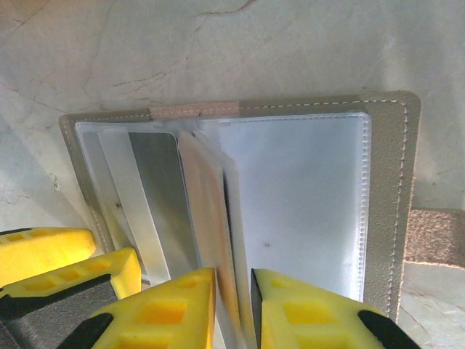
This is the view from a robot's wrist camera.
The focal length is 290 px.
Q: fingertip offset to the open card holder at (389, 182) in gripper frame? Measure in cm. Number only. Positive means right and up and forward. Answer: [+5, +3, +2]
